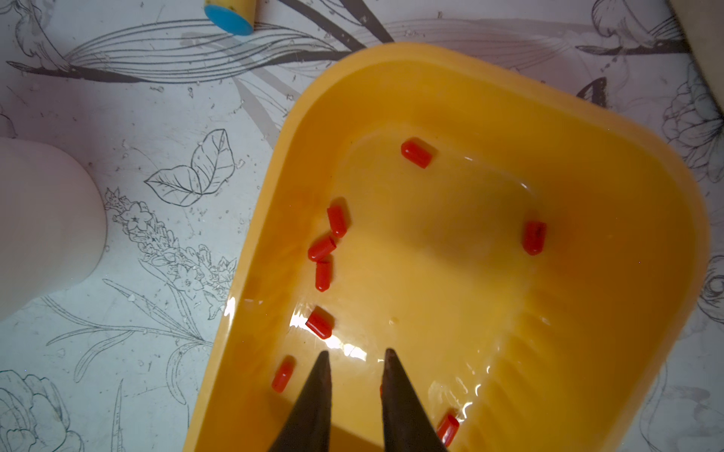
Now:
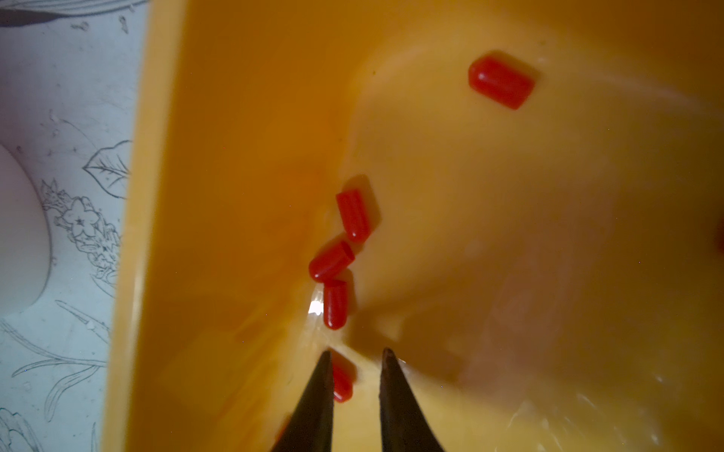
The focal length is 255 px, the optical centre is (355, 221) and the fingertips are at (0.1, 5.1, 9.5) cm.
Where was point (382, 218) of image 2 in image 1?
[353, 223]
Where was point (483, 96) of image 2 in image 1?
[408, 160]
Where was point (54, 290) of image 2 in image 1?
[102, 271]
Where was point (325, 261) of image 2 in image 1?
[318, 249]
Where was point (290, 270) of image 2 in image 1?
[295, 253]
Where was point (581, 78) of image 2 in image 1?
[455, 156]
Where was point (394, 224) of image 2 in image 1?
[360, 227]
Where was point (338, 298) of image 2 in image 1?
[324, 271]
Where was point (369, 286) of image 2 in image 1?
[343, 265]
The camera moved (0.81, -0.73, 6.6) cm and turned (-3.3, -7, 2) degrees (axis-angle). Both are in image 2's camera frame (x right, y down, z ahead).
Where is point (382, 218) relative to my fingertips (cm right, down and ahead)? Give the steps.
In image 1: (353, 223)
Lens distortion: small
Corrected for the turn = (353, 223) rotated by (3.3, 7, -2) degrees = (384, 208)
Parallax in y = 208 - 218 = -10 px
Pixels from centre = 208 - 221 = -13 px
Depth = (focal length * move down - pixels from centre * move ahead) / parallax = (255 * (-0.73) - (-13) * 6.6) / (-10) = (-186.15 - (-85.8)) / (-10) = -100.35 / (-10) = 10.0 cm
Right of the camera = (x - centre x) * depth / focal length = (382 - 355) * 10.0 / 255 = 1.1 cm
Down from the camera = (y - centre y) * depth / focal length = (218 - 221) * 10.0 / 255 = -0.1 cm
From the fingertips = (right, down, depth) - fingertips = (1.1, -0.1, 10.0) - (0.1, 5.1, 9.5) = (1.0, -5.2, 0.5) cm
If I closed now, would that point be between the fingertips? no
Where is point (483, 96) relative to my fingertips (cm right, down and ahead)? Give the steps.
In image 1: (408, 160)
Lens distortion: small
Corrected for the turn = (408, 160) rotated by (3.3, 7, -2) degrees = (440, 139)
Parallax in x = 440 - 483 = -43 px
Pixels from centre = 440 - 355 = 85 px
Depth = (focal length * move right - pixels from centre * move ahead) / parallax = (255 * 0.81 - 85 * 6.6) / (-43) = (206.55 - 561) / (-43) = -354.45 / (-43) = 8.2 cm
Right of the camera ≈ 4.2 cm
Down from the camera ≈ -3.8 cm
From the fingertips = (right, down, depth) - fingertips = (4.2, -3.8, 8.2) - (0.1, 5.1, 9.5) = (4.1, -8.9, -1.3) cm
If I closed now, would that point be between the fingertips? no
